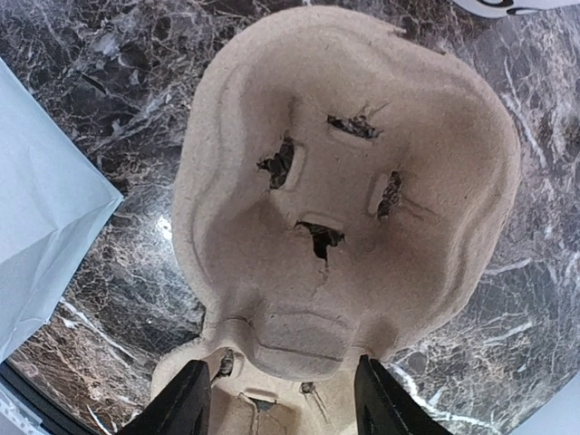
(1) What is the distance between the camera and the point at [323, 47]? Reply in plain English.
Solution: In this image, the depth of the point at [323, 47] is roughly 7.9 centimeters.
(2) Say the depth of the point at [256, 343]. Reply in plain English.
Solution: The camera's distance to the point at [256, 343] comes out to 10.0 centimeters.
(3) Where along the depth axis is the point at [331, 166], counting from the camera? Reply in plain English.
Solution: In camera coordinates, the point at [331, 166] has a depth of 12.4 centimeters.
(4) What's the depth of the point at [432, 345] in this frame? Reply in plain English.
Solution: Measured from the camera, the point at [432, 345] is 15.3 centimeters away.
(5) What's the distance from my viewpoint to the point at [499, 381]? Reply in plain English.
Solution: The image puts the point at [499, 381] at a depth of 16.6 centimeters.
